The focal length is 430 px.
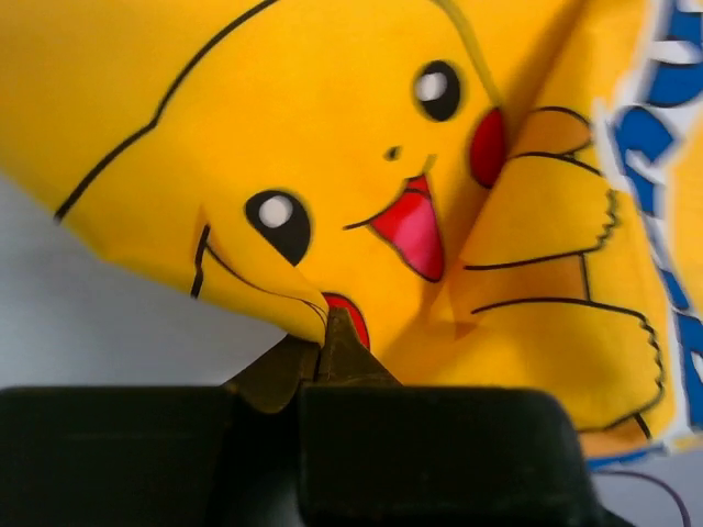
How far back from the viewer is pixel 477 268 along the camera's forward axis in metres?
0.16

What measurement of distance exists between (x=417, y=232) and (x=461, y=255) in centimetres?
2.0

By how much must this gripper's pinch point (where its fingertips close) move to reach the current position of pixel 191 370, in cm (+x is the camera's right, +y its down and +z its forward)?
(-5.2, 2.3, 1.5)

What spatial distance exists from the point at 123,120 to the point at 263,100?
0.04 m

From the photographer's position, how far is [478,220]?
6.43 inches

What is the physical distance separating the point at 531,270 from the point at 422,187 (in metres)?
0.05

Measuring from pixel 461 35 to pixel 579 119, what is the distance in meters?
0.05

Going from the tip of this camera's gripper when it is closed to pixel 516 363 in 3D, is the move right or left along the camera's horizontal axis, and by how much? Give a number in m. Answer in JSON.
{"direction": "right", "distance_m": 0.066}

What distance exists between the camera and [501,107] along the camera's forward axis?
160 mm

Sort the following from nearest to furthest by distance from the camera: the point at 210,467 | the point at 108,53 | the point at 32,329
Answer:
the point at 210,467
the point at 108,53
the point at 32,329

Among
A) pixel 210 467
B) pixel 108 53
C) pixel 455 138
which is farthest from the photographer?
pixel 455 138

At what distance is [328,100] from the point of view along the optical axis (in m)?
0.14

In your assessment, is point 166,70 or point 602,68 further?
point 602,68

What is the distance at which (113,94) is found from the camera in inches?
4.47

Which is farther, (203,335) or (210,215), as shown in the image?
(203,335)

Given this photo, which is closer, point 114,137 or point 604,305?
point 114,137

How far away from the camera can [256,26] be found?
12.3 cm

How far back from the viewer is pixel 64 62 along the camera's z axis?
0.348ft

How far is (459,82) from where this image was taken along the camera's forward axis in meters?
0.15

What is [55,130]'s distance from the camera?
0.11 meters

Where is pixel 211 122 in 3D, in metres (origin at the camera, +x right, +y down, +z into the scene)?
(-0.039, -0.043, 0.127)

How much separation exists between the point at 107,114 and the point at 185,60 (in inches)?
1.01

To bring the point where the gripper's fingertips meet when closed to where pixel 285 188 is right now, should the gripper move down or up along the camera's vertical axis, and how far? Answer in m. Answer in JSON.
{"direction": "up", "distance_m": 0.043}

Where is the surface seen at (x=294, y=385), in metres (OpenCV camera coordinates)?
(-0.009, 0.022, 0.079)

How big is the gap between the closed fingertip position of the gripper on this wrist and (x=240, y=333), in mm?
38

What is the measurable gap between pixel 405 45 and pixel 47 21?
0.332 feet

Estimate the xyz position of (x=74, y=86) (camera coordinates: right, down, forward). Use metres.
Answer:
(-0.069, -0.046, 0.109)
